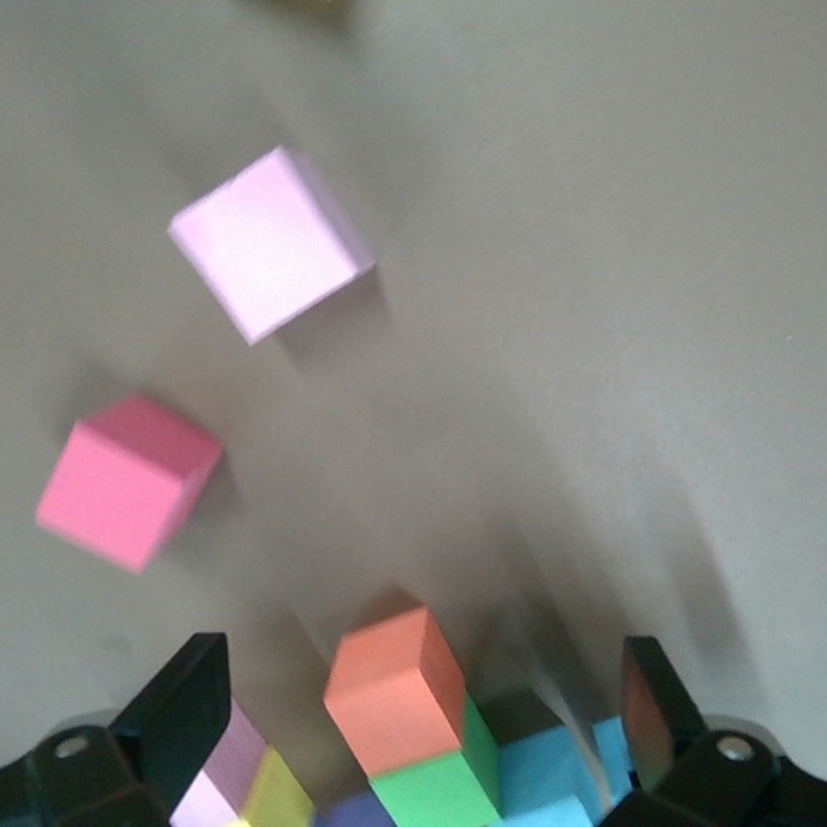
The arm sets a ruler down so it separates the blue block near (548, 788) from the orange block near (395, 696). Which side of the ruler is the blue block near (548, 788) on in the image, left or right?
=> right
Which side of the blue block near (548, 788) would I tap, left or right as seen in the image, to move it farther from the orange block near (395, 696)?
=> left
